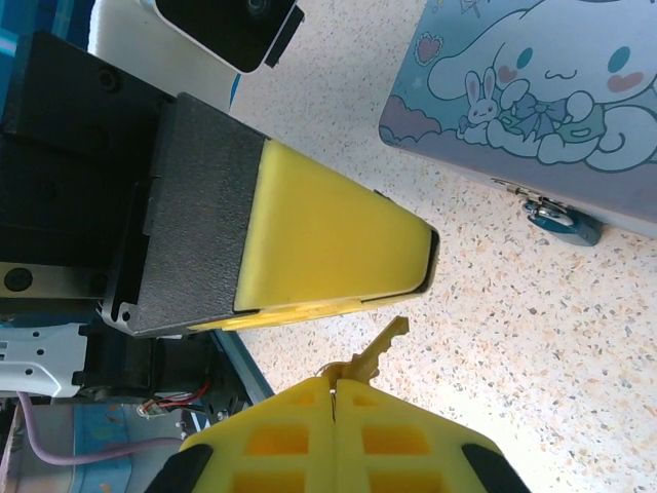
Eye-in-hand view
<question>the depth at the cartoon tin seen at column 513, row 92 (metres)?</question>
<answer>0.157 m.</answer>
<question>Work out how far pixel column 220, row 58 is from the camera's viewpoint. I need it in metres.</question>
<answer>0.132 m.</answer>
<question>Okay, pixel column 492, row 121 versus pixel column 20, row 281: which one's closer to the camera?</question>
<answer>Pixel column 20, row 281.</answer>
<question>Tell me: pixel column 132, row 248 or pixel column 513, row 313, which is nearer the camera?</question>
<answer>Pixel column 132, row 248.</answer>
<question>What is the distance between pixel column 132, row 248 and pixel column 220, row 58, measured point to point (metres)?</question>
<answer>0.069 m.</answer>
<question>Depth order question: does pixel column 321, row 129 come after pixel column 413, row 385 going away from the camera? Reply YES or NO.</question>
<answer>YES.</answer>
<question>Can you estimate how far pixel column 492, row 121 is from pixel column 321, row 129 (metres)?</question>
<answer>0.264 m.</answer>
